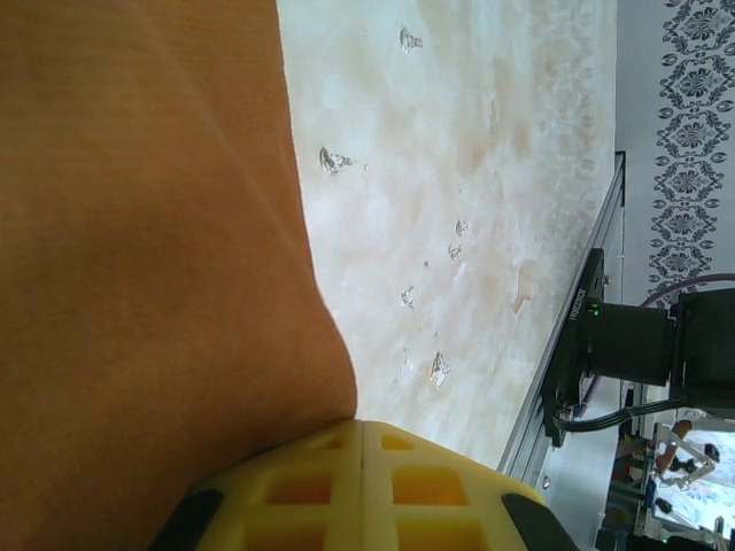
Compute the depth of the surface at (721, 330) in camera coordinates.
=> 12.1 in.
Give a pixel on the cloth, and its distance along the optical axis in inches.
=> (148, 253), 2.6 in
